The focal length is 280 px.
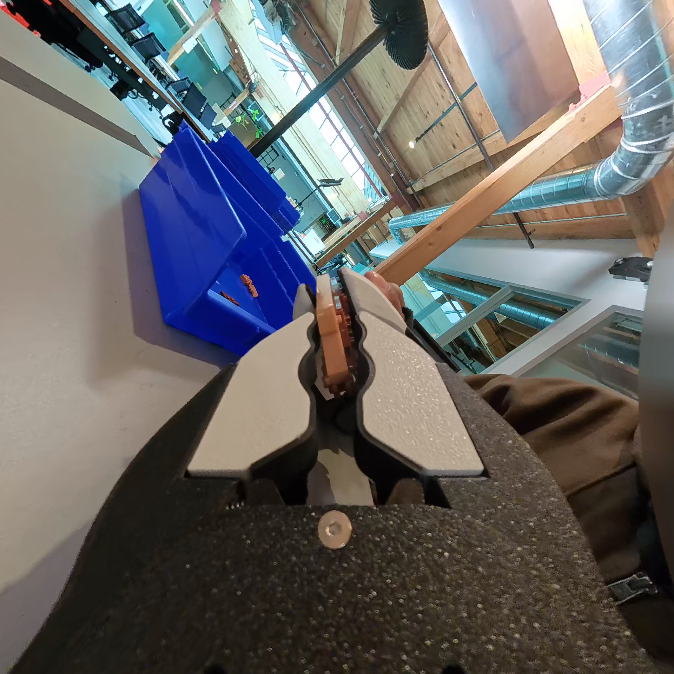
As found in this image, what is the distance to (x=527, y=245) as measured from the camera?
11.743 feet

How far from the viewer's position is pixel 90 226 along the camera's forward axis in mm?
235

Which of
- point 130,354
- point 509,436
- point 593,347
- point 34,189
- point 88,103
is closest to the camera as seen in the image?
point 509,436

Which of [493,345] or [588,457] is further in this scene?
[493,345]

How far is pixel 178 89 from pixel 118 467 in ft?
19.540

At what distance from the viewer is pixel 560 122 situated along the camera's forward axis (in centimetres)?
175.9

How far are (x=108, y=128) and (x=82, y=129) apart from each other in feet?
0.346

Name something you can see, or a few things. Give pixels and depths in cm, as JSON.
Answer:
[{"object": "blue parts bin", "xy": [197, 226], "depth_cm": 25.0}, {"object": "brown sleeve", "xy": [547, 419], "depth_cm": 35.0}, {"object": "light table", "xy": [65, 291], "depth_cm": 17.3}]

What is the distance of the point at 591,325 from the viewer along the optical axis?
7.062 feet

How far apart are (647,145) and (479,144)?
2.008 meters

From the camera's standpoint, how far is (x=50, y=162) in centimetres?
24.5

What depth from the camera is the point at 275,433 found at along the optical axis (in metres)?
0.071

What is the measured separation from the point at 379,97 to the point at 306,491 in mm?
6107

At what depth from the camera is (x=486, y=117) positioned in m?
3.288

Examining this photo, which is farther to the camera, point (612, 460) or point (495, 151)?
point (495, 151)

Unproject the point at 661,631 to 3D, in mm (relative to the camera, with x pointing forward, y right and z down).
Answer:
(192, 221, 200)

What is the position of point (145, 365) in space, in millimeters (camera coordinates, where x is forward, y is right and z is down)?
(187, -126, 19)

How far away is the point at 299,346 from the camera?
10.3cm
